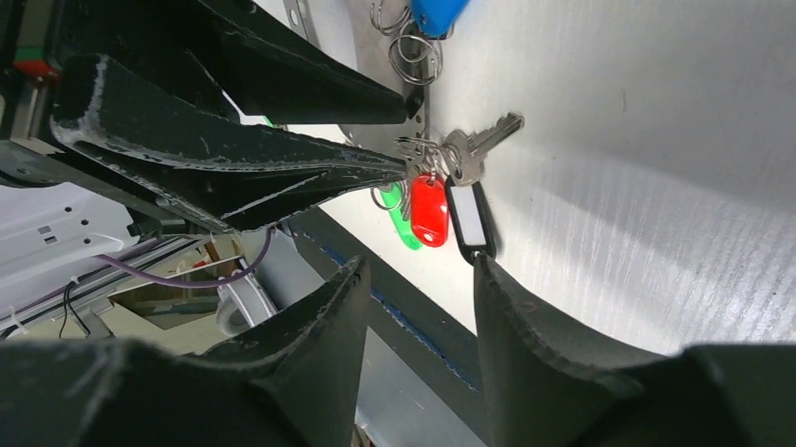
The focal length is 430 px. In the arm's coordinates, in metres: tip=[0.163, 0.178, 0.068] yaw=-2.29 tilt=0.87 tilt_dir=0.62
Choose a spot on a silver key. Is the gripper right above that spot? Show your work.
Silver key: at (483, 139)
Spot straight below the gripper: (526, 195)
Gap right in the picture ≈ -0.024 m
Gap up in the picture ≈ 0.016 m
Picture right, in the arm's axes = (cos(yaw), sin(yaw)) = (cos(-2.29), sin(-2.29)) = (-0.659, -0.752)
Picture up, in the arm's axes = (-sin(yaw), cos(yaw)) = (0.752, -0.659)
Move = gap right * picture right + gap up * picture up = -0.024 * (-0.659, -0.752) + 0.016 * (0.752, -0.659) = (0.028, 0.008) m
Goal = tip + move = (0.163, 0.178) + (0.028, 0.008) = (0.191, 0.186) m
Length of the move = sqrt(0.028^2 + 0.008^2) = 0.029 m
Lined up (within 0.02 m)? 0.029 >= 0.02, so no
